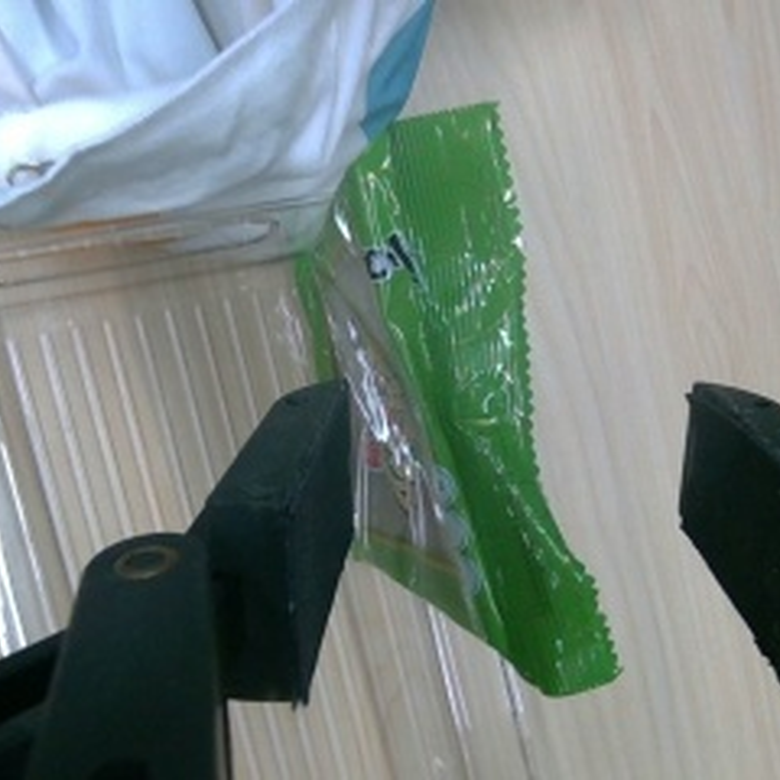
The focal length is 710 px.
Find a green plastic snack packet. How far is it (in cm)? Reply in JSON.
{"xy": [414, 277], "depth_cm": 14.0}
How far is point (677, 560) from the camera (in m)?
0.323
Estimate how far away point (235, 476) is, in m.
0.077
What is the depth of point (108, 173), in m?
0.165
